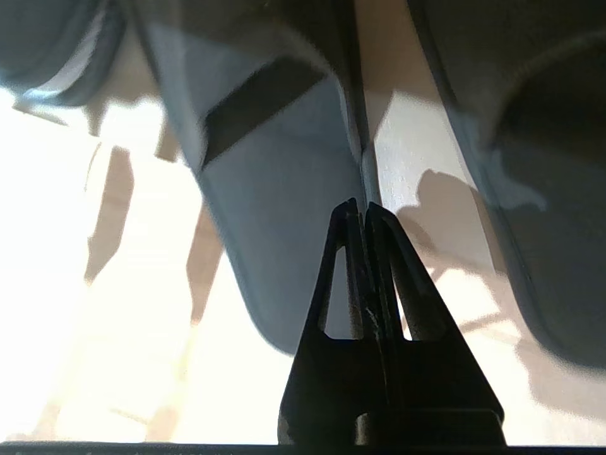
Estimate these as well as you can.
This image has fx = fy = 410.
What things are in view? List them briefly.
Dark slippers, black gripper fingers, pale sunlit surface, shadows
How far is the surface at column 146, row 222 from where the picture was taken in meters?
0.322 m
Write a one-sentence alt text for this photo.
A black gripper points towards dark grey slippers on a pale surface in bright light.
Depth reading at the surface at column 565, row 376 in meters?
0.266 m
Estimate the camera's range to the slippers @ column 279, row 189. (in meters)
0.196 m
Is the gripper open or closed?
The gripper looks closed or very nearly closed, with its two fingertips together.
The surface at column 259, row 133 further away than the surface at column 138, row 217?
no
